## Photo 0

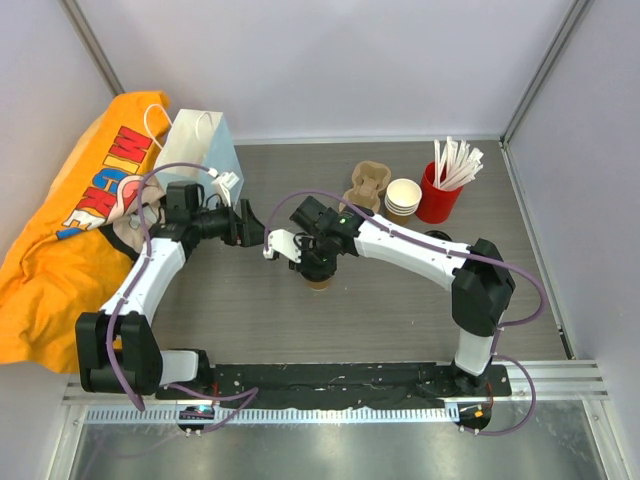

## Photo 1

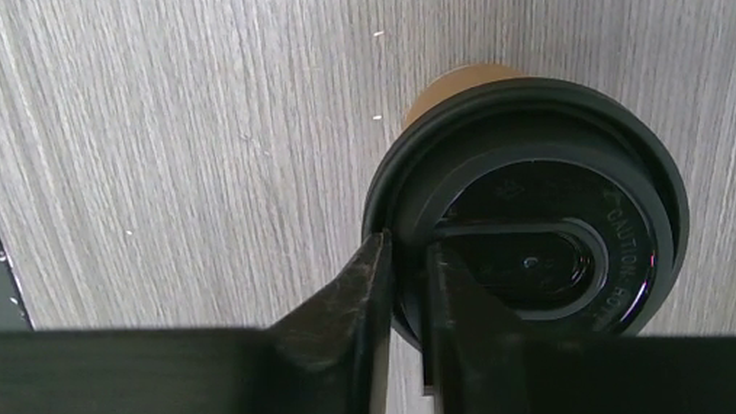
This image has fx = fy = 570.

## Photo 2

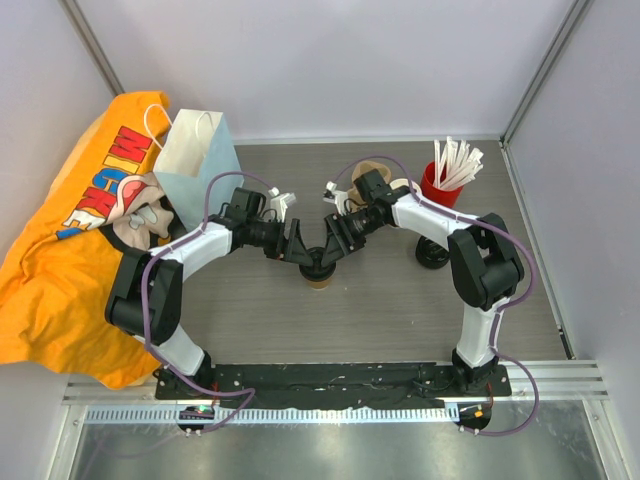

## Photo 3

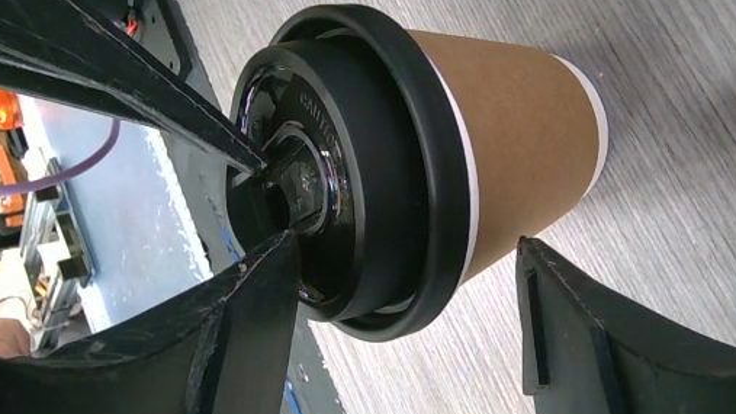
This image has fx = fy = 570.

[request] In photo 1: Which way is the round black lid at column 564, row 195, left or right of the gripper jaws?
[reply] right
